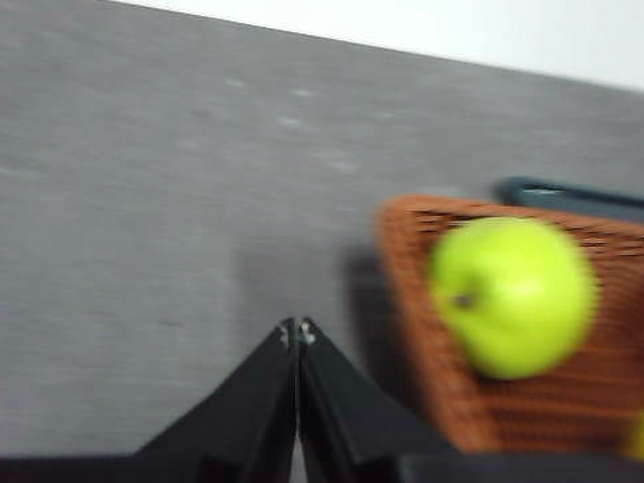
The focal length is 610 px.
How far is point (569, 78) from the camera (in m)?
0.836
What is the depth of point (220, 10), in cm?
72.4
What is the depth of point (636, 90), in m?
0.855
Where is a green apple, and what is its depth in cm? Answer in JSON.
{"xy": [511, 281], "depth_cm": 25.0}
